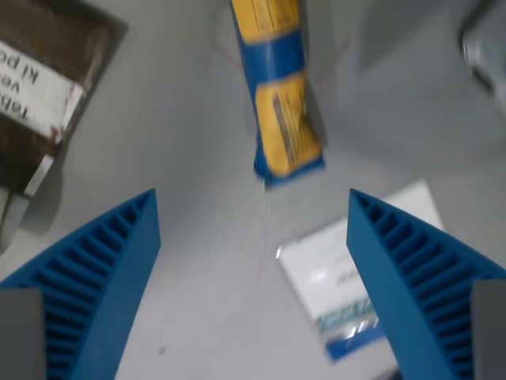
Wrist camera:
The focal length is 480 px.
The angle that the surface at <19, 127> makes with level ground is 19 deg.
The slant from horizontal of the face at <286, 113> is 9 deg.
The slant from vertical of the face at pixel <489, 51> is 81 deg.
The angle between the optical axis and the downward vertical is 22 deg.
